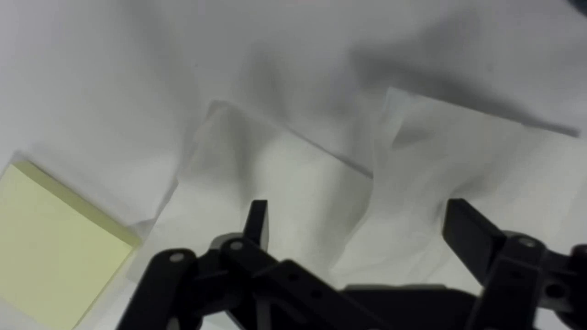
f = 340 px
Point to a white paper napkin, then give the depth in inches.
[298, 179], 7.3 inches

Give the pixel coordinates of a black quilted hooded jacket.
I don't see a black quilted hooded jacket.

